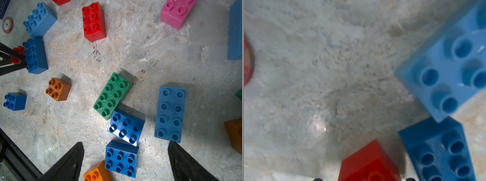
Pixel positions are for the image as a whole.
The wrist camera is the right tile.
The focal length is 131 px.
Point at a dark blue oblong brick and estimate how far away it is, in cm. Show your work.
Location: (445, 171)
Edge pixels: (419, 180), (470, 158)
Span in pixels = sqrt((470 - 419)**2 + (180 - 158)**2) = 56 px
Actual span ~ 3.1 cm
Distance from the camera = focal length * actual span / span in pixels = 131 * 3.1 / 56 = 7.3 cm
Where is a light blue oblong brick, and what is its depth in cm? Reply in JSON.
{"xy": [472, 56], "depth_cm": 5.8}
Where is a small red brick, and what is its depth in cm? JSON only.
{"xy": [367, 171], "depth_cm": 7.7}
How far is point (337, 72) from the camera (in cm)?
8.0
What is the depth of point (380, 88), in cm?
8.3
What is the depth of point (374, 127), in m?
0.09
